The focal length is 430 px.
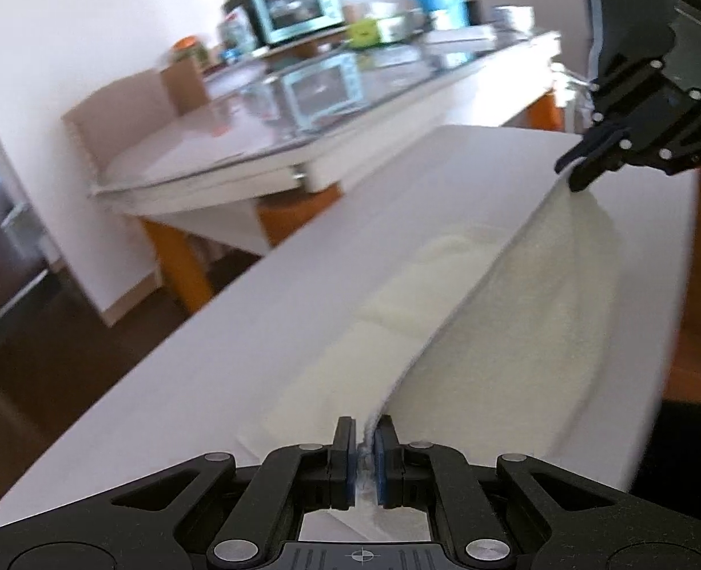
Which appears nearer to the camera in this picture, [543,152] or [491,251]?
[491,251]

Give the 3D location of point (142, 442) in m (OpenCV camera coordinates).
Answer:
(-0.165, 0.120, 0.291)

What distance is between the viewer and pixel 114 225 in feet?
5.47

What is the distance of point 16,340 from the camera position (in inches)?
81.28

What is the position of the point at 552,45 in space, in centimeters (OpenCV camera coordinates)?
(51.0, -63.1, 88.9)

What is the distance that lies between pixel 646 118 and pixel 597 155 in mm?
44

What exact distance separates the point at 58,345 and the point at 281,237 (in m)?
1.95

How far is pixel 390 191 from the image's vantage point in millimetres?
504

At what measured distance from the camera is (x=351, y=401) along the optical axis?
271 millimetres

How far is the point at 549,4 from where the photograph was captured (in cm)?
119.0

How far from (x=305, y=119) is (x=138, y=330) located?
4.884 ft

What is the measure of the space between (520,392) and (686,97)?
0.21 meters

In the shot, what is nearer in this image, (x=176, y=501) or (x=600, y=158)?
(x=176, y=501)

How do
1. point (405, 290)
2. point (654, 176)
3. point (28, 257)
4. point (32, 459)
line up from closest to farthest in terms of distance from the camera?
1. point (405, 290)
2. point (654, 176)
3. point (32, 459)
4. point (28, 257)

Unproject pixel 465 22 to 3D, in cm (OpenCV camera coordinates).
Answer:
(27.3, -65.0, 87.8)

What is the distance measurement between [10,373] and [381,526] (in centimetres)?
251.4

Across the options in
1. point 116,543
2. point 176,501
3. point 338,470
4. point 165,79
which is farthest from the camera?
point 165,79

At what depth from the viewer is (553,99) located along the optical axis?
1011 mm

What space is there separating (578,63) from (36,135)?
204.2 centimetres

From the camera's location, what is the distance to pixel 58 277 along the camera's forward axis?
99.59 inches

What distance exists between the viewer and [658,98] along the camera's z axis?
0.20 meters

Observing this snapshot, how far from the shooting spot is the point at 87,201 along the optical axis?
5.056 feet
